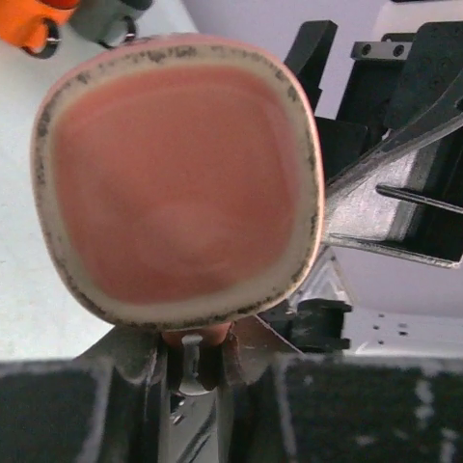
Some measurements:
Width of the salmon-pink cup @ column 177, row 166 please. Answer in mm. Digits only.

55

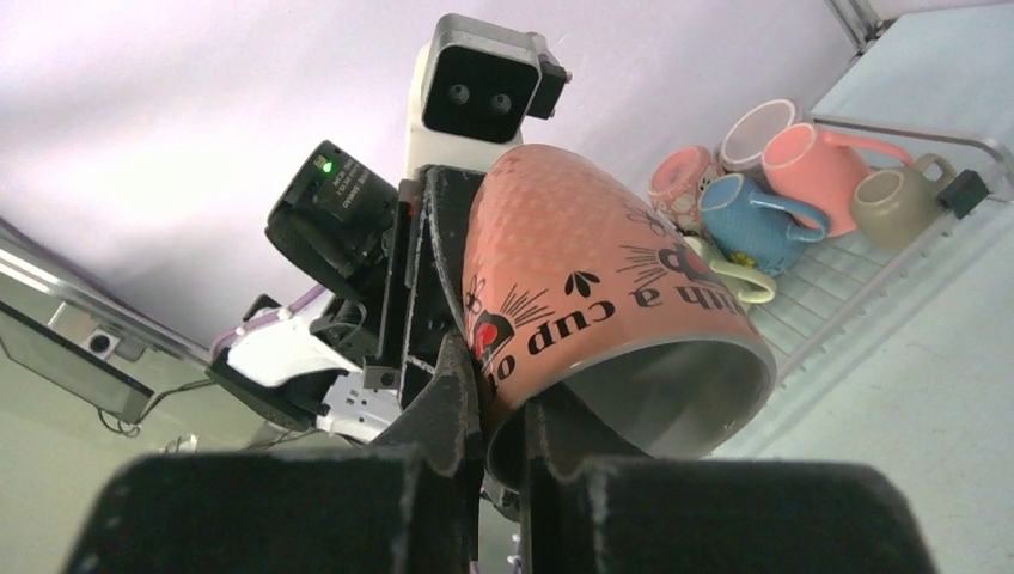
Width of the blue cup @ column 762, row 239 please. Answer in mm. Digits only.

81

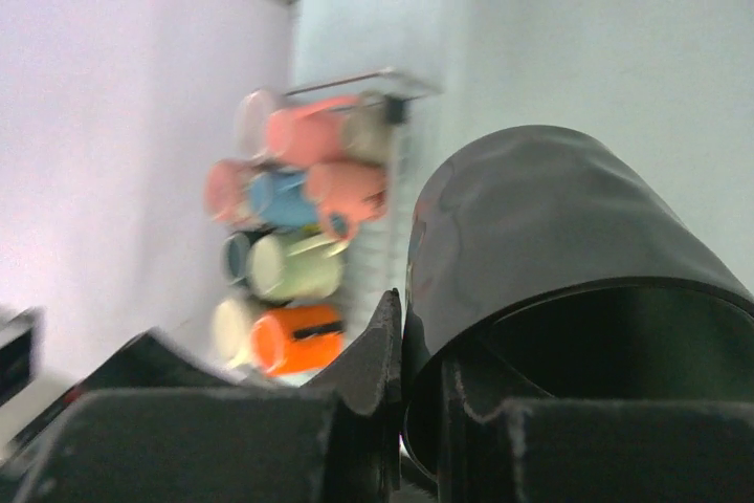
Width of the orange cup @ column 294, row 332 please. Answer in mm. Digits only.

79

